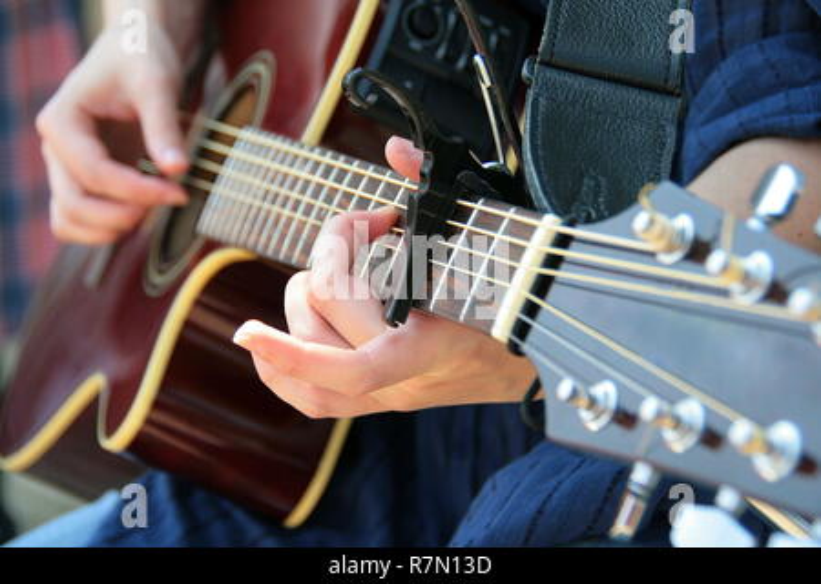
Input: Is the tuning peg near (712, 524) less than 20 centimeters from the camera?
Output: no
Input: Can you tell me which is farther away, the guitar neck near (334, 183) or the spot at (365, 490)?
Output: the spot at (365, 490)
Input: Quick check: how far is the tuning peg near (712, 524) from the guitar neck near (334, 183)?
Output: 25.3 centimeters
